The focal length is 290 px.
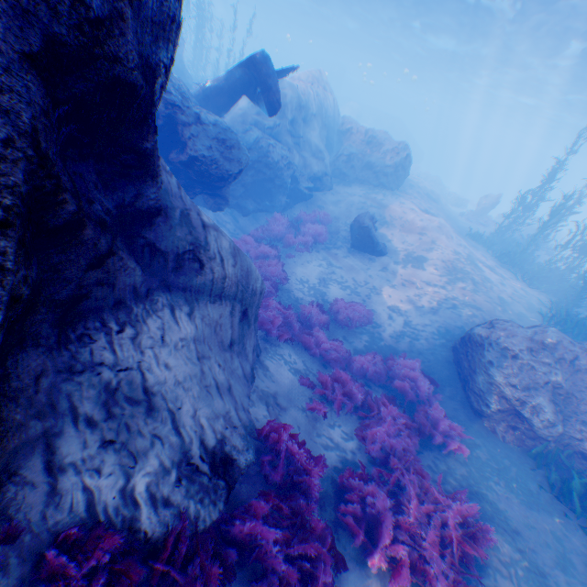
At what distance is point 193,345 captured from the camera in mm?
4316

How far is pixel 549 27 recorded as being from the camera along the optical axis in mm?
19266

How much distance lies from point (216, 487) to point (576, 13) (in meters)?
28.4

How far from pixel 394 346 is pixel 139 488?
871 centimetres

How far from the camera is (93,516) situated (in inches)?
99.2

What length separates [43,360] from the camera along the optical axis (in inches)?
101

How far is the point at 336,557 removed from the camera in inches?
152

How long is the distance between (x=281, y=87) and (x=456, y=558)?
18730mm

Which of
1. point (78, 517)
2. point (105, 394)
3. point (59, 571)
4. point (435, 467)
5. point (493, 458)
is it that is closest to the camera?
point (59, 571)

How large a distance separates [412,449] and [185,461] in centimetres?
479

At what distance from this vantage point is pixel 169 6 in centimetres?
232

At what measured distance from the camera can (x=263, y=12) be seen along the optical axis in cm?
4838

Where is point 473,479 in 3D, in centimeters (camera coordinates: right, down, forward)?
(378, 390, 616)

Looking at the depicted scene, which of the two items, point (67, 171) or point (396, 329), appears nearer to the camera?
point (67, 171)

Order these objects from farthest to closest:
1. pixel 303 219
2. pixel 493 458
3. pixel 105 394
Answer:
pixel 303 219, pixel 493 458, pixel 105 394

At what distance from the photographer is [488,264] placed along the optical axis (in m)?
15.2

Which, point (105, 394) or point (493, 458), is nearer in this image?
point (105, 394)

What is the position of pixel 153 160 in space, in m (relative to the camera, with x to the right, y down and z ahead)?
(-1.53, -1.45, 3.21)

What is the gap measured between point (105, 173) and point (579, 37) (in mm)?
29999

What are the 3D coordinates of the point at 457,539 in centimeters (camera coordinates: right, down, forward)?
(258, 387, 462)

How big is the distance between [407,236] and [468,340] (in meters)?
7.21

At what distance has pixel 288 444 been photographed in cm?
438
